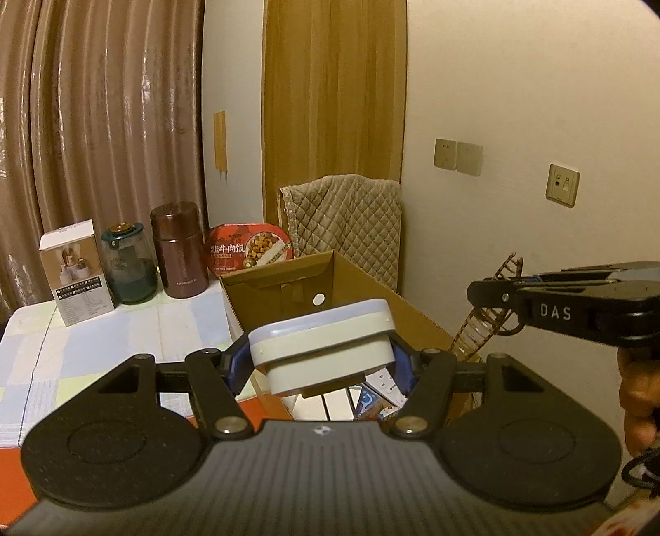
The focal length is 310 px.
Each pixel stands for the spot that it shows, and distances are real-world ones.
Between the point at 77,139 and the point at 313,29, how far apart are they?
1.17 metres

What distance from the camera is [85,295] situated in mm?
500

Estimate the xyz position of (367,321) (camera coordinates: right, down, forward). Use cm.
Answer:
(1.7, 2.3, 11.6)

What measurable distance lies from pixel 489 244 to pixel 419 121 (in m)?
0.45

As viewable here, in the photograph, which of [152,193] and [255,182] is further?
[152,193]

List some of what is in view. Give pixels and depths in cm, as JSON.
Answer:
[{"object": "white lidded container", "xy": [321, 342], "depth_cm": 11.2}, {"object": "open cardboard box", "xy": [284, 276], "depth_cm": 51.8}, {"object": "worktop", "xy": [124, 330], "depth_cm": 51.0}]

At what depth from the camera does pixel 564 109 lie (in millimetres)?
490

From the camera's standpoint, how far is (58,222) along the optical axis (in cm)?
103.0

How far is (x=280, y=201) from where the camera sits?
0.80 metres

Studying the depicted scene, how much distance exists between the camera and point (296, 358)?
11.3 centimetres

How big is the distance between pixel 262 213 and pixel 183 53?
1.04m

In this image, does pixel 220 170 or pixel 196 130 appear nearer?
pixel 220 170

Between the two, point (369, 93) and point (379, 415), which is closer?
point (379, 415)

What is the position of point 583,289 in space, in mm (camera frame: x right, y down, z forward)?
(123, 13, 106)

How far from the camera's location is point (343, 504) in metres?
0.04

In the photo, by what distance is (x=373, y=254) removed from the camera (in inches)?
37.58

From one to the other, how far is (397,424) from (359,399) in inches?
13.38

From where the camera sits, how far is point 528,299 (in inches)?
5.10
